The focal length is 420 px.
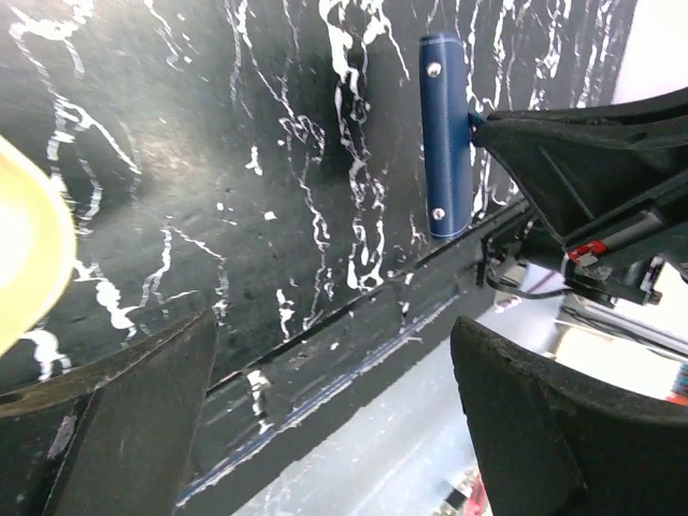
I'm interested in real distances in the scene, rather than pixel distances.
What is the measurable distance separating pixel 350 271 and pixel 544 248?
0.936 ft

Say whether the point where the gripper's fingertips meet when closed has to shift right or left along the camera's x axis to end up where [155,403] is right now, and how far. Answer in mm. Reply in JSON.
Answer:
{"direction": "left", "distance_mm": 41}

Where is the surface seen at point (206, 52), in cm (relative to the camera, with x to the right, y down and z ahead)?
(-6.0, -9.7, 19.5)

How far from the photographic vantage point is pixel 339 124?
0.265 meters

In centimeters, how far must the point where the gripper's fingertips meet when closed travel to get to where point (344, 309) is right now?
19.0

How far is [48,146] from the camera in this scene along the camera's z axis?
0.166 meters

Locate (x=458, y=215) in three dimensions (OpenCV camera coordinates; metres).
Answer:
(0.067, -0.025, 0.232)

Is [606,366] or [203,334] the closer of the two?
[203,334]

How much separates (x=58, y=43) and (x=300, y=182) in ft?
0.446

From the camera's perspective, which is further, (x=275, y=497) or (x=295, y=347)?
(x=275, y=497)

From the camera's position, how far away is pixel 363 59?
0.260 metres

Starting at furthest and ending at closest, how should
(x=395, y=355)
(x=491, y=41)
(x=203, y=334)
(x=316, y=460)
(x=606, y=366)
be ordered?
(x=606, y=366) > (x=395, y=355) > (x=316, y=460) > (x=491, y=41) > (x=203, y=334)

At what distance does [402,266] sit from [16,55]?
29.0 centimetres

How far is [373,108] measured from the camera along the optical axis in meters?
0.280

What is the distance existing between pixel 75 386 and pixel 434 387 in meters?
0.483

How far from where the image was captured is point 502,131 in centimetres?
23.0

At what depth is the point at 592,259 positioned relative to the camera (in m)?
0.219

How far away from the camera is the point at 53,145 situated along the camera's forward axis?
0.546ft

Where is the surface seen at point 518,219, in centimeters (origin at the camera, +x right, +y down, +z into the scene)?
(21.4, -4.8, 49.3)

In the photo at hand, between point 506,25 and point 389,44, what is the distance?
0.150m

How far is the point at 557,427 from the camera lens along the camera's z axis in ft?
0.243

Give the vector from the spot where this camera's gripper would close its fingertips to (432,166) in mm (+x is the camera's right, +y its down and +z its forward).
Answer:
(53, -69, 74)

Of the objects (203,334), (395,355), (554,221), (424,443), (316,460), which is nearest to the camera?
(203,334)

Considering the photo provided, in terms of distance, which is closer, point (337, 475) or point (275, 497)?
point (275, 497)

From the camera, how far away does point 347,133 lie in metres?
0.272

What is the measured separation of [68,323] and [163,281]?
47 millimetres

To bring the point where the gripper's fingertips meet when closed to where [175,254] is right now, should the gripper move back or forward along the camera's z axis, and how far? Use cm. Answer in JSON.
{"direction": "forward", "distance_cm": 7.0}
